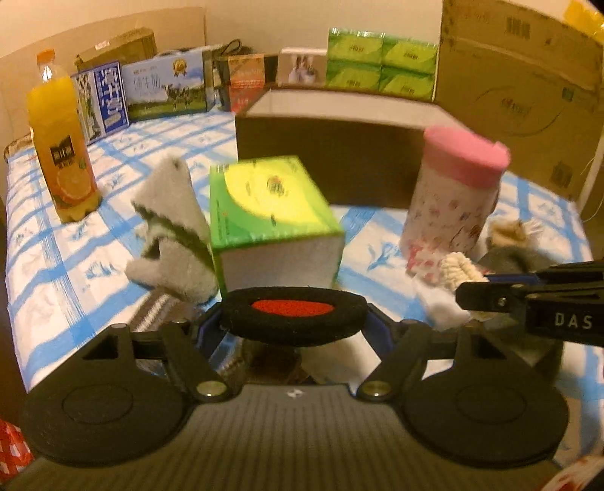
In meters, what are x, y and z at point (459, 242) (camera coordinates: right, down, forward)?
(0.160, 0.003, 0.241)

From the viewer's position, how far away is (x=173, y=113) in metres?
0.753

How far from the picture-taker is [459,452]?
0.034 m

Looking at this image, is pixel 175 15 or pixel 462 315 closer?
pixel 462 315

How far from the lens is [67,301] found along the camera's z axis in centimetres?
22.6

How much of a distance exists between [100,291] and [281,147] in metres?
0.262

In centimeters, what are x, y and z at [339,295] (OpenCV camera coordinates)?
(2.6, 3.2, 16.0)

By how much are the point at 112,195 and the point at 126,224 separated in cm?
11.2

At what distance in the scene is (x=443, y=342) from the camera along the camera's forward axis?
0.270 feet

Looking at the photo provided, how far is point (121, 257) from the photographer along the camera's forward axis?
284 millimetres

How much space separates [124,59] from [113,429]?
1.543 meters

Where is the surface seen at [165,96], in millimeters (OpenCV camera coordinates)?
(-396, -435, 717)

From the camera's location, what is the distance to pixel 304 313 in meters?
0.137

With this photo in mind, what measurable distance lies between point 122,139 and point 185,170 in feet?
1.804

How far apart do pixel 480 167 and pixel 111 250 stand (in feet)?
1.303

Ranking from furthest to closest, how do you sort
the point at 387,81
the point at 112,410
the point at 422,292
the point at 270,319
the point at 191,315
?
the point at 387,81 > the point at 422,292 > the point at 191,315 > the point at 270,319 > the point at 112,410

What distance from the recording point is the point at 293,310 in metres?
0.140

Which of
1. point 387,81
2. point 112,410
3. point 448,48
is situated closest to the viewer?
point 112,410

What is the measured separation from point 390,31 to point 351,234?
1107mm

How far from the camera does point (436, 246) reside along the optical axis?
0.253 meters

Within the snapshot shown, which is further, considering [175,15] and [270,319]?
[175,15]

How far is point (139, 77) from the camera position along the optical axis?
66.5 cm
